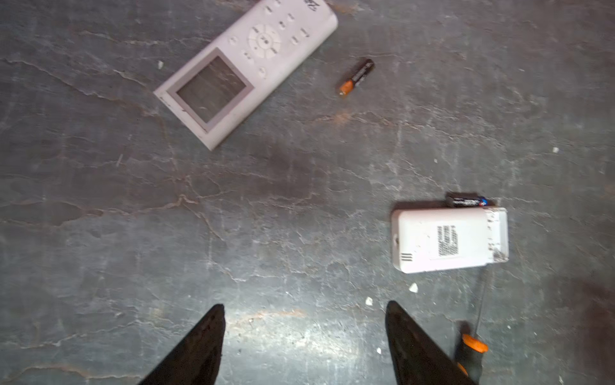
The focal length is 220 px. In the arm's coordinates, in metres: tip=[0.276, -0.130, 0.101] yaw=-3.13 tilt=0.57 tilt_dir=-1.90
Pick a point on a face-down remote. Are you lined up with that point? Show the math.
Face-down remote: pixel (442, 240)
Where the gripper would land: (279, 262)
Gap right in the image ≈ 0.148 m
Gap up in the image ≈ 0.014 m
Image right, in the arm's axes = (cos(yaw), sin(yaw)) = (cos(-3.13), sin(-3.13)) = (-1.000, -0.012)
Image up, in the arm's axes = (-sin(yaw), cos(yaw)) = (0.012, -1.000)
Move = gap right · image right + gap up · image up = 0.148 · (-1.000, -0.012) + 0.014 · (0.012, -1.000) = (-0.148, -0.016) m
Goal = tip + move = (0.276, -0.130) + (-0.148, -0.016) = (0.128, -0.146) m
Length of the move = √((-0.148)² + (-0.016)²) = 0.149 m
Lined up (within 0.02 m)? 0.149 ≥ 0.02, so no
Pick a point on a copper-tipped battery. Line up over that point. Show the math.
Copper-tipped battery: pixel (357, 77)
Where the gripper would land: (279, 262)
Gap right in the image ≈ 0.070 m
Gap up in the image ≈ 0.155 m
Image right, in the arm's axes = (cos(yaw), sin(yaw)) = (cos(-3.13), sin(-3.13)) = (-1.000, -0.012)
Image up, in the arm's axes = (-sin(yaw), cos(yaw)) = (0.012, -1.000)
Move = gap right · image right + gap up · image up = 0.070 · (-1.000, -0.012) + 0.155 · (0.012, -1.000) = (-0.068, -0.156) m
Goal = tip + move = (0.276, -0.130) + (-0.068, -0.156) = (0.208, -0.286) m
Length of the move = √((-0.068)² + (-0.156)²) = 0.170 m
Lined up before moving (within 0.02 m)? 0.170 ≥ 0.02, so no
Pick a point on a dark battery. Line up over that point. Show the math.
Dark battery: pixel (466, 201)
Where the gripper would land: (279, 262)
Gap right in the image ≈ 0.188 m
Gap up in the image ≈ 0.049 m
Image right, in the arm's axes = (cos(yaw), sin(yaw)) = (cos(-3.13), sin(-3.13)) = (-1.000, -0.012)
Image up, in the arm's axes = (-sin(yaw), cos(yaw)) = (0.012, -1.000)
Move = gap right · image right + gap up · image up = 0.188 · (-1.000, -0.012) + 0.049 · (0.012, -1.000) = (-0.187, -0.051) m
Goal = tip + move = (0.276, -0.130) + (-0.187, -0.051) = (0.089, -0.181) m
Length of the move = √((-0.187)² + (-0.051)²) = 0.194 m
Lined up before moving (within 0.02 m)? 0.194 ≥ 0.02, so no
